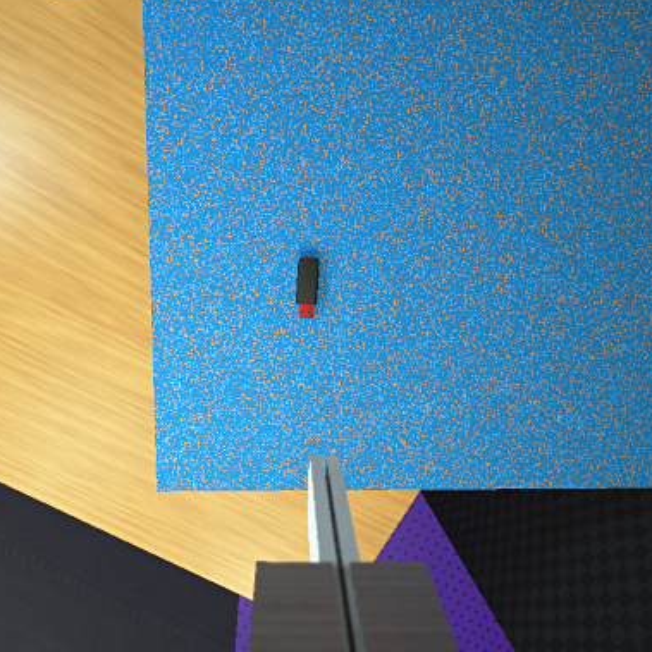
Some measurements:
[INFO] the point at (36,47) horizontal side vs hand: Left
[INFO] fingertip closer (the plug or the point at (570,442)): The plug
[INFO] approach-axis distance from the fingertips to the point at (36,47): 309 millimetres
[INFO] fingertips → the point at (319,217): 319 millimetres
